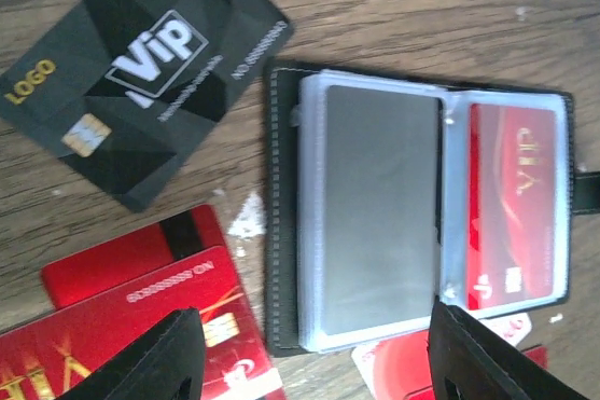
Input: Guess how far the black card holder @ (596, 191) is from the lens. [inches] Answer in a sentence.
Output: The black card holder @ (596, 191) sits 8.1 inches from the camera.
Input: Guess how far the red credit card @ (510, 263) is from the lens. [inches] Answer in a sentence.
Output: The red credit card @ (510, 263) sits 7.2 inches from the camera.
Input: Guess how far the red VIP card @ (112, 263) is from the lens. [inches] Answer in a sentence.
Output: The red VIP card @ (112, 263) sits 5.1 inches from the camera.
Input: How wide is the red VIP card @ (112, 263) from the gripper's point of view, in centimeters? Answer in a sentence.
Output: A grasp on the red VIP card @ (112, 263) requires a jaw opening of about 1.4 centimeters.
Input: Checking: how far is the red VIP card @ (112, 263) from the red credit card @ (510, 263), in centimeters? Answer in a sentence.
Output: A string stretched from the red VIP card @ (112, 263) to the red credit card @ (510, 263) would measure 15.7 centimeters.
